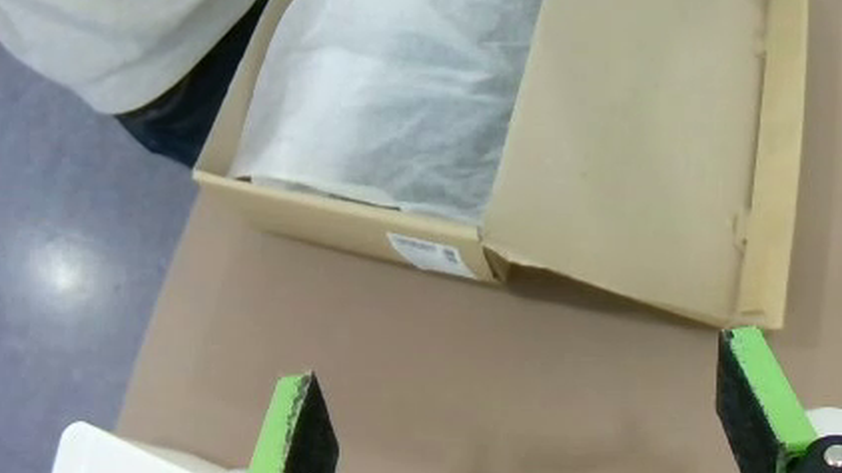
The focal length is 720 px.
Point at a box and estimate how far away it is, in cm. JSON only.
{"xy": [649, 172], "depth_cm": 51.3}
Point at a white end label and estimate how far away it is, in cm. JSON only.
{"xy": [414, 250], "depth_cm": 49.5}
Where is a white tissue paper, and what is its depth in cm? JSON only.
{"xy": [392, 72], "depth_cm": 53.1}
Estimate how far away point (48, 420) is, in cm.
144.5
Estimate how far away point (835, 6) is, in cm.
61.8
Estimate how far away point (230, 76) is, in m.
0.795
